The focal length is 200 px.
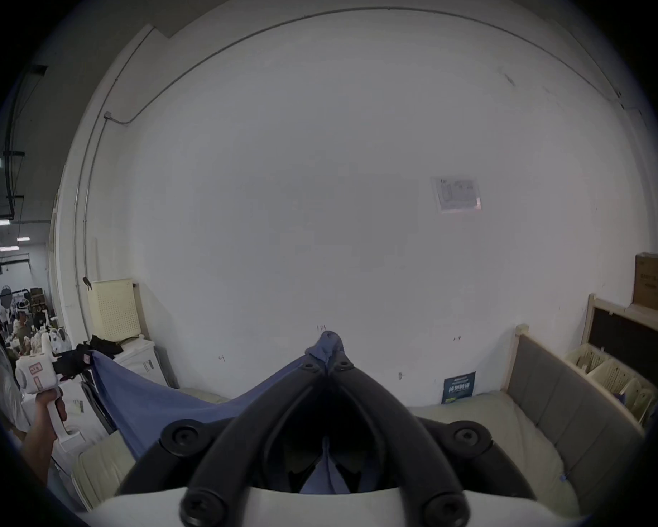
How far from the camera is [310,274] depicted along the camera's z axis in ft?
2.847

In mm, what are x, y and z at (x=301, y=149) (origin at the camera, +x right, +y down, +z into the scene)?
(-126, -527, 845)

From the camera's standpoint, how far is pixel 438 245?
29.98 inches

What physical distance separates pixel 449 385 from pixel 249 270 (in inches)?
44.70

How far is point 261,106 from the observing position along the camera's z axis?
872mm

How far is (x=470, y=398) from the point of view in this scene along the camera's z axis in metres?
0.709

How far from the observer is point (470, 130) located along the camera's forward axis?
2.242 ft

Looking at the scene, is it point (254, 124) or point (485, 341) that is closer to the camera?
point (485, 341)

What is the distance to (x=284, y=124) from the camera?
0.854 m

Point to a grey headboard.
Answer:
[563,392]

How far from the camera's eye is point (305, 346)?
2.917ft

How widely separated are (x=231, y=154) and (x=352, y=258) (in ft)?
2.764

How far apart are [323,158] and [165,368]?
187.6 centimetres

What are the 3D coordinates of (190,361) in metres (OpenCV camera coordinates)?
(-0.939, 0.664, 1.066)

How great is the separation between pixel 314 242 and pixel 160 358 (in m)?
1.603

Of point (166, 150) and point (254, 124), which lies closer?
point (254, 124)

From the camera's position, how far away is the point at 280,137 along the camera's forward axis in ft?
2.825

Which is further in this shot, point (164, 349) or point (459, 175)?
point (164, 349)
